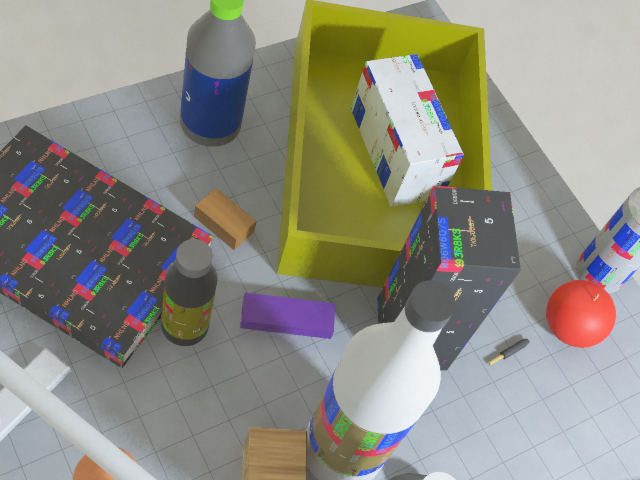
the plug at pixel (x=510, y=351) distance to camera - 0.971 metres
viewer distance to the block at pixel (x=225, y=218) - 0.974 metres
the box at pixel (x=405, y=129) depth - 0.990 metres
straight-line distance the bottle at pixel (x=379, y=389) to the block at pixel (x=225, y=218) - 0.324 metres
the surface at (x=344, y=0) depth - 2.380 metres
distance from camera to the bottle at pixel (x=379, y=389) - 0.709 metres
camera-to-surface at (x=321, y=315) distance - 0.945 metres
the surface at (x=325, y=275) camera distance - 0.975 metres
